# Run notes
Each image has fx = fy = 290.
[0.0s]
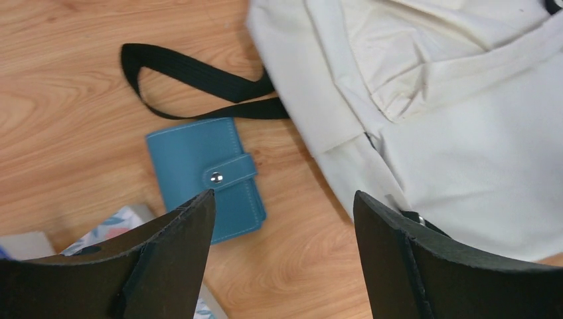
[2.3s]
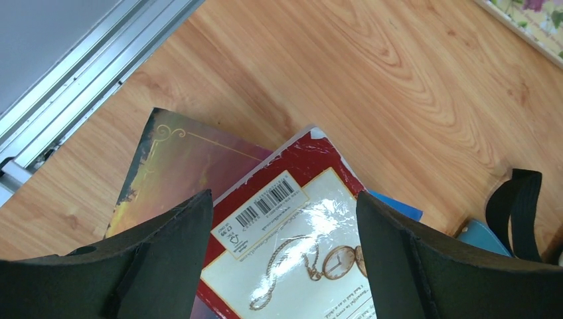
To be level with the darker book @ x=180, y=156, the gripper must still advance 3.8 cm.
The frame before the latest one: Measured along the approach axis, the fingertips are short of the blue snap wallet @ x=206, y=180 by 5.6 cm.
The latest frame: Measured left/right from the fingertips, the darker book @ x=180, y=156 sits 6.8 cm to the left.
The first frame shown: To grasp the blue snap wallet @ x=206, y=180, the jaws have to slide left.
